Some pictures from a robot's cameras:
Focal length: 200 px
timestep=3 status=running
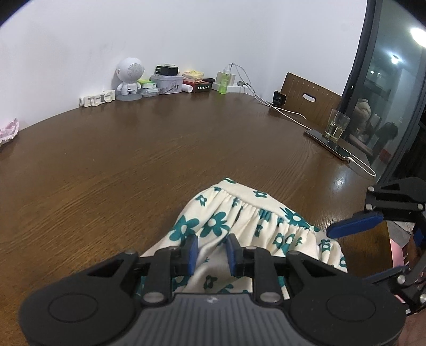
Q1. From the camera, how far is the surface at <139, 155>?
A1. 0.279 m

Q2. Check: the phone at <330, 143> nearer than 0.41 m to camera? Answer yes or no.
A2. No

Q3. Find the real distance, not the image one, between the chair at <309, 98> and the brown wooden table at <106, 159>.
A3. 1.165 m

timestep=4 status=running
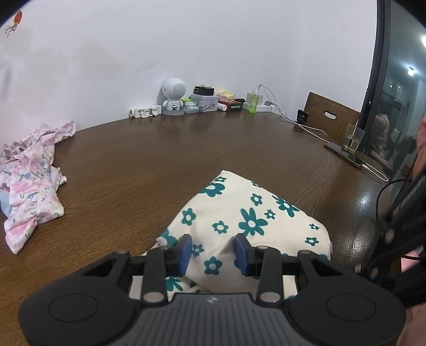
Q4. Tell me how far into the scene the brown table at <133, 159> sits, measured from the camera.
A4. 0.338 m

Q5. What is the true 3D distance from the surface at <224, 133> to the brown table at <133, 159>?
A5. 0.275 m

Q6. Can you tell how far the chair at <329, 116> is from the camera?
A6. 1.048 m

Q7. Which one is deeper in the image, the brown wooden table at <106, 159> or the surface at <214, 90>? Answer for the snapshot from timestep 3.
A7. The surface at <214, 90>

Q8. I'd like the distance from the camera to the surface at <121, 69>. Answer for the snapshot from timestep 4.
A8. 0.459 m

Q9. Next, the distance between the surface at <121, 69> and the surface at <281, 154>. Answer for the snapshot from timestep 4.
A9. 0.520 m

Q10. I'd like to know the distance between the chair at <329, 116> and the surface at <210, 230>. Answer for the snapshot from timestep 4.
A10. 1.278 m

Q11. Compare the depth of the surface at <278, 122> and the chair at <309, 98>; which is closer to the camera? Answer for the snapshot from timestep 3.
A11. The surface at <278, 122>

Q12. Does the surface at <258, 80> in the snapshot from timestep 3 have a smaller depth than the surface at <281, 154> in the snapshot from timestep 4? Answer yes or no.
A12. No

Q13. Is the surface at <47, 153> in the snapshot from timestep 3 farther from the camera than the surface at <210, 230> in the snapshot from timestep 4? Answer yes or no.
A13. Yes

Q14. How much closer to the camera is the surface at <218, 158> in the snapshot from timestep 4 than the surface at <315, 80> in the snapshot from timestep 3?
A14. 0.724 m

